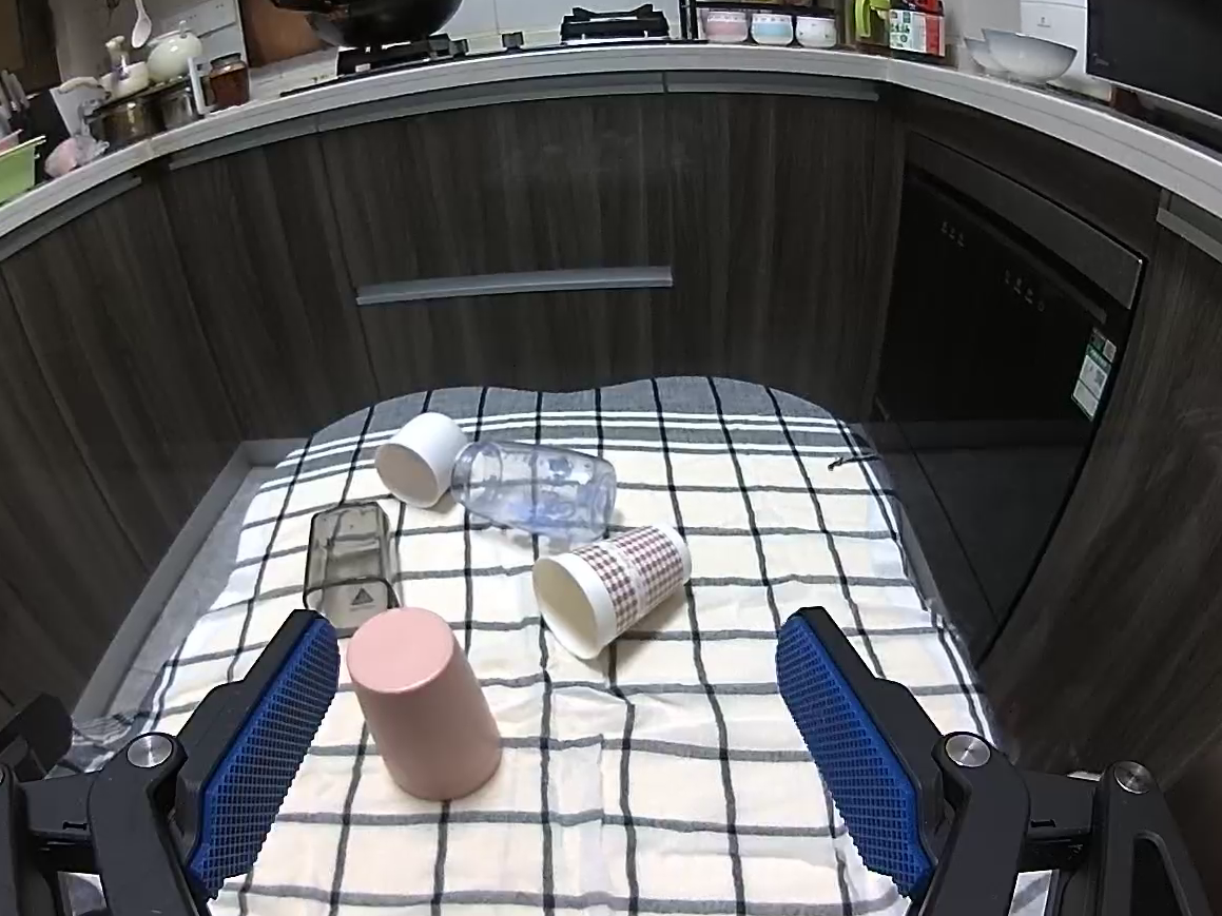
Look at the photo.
The horizontal direction the pink cup at column 421, row 696 must move in the image to reach the cloth at column 655, row 900 is right.
Vertical direction in the photo, the cloth at column 655, row 900 to the patterned paper cup at column 597, row 591: up.
the on-screen vertical direction for getting the cloth at column 655, row 900 to the pink cup at column 421, row 696 is up
